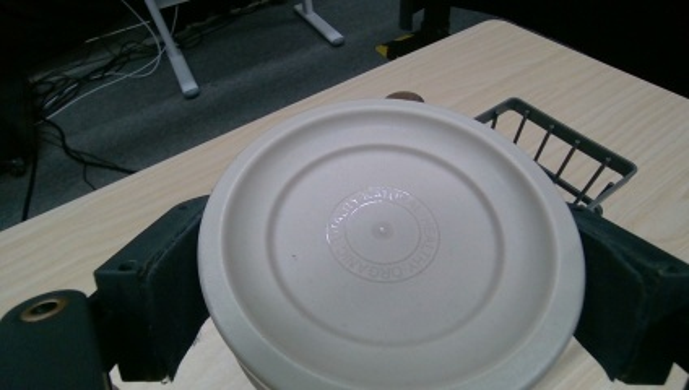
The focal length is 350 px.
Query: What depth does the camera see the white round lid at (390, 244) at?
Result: around 7.8cm
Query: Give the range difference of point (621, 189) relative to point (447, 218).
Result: around 24.0cm
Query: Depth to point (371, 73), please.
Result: around 47.3cm
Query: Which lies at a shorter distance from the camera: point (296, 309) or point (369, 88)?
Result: point (296, 309)
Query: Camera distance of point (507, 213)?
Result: around 7.8cm
